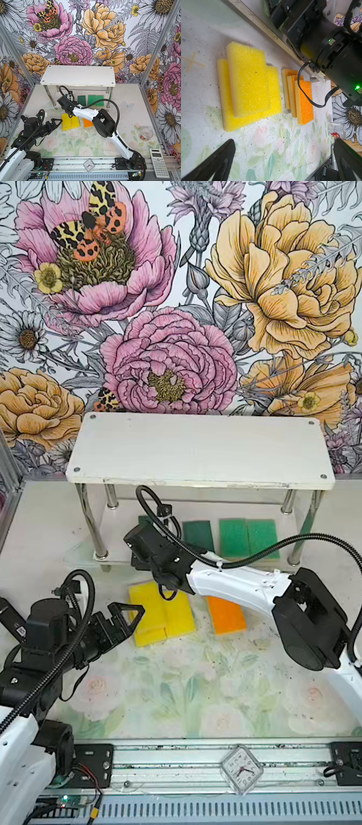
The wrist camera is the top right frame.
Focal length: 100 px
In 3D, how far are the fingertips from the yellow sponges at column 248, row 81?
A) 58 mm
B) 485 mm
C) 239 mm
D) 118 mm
D) 118 mm

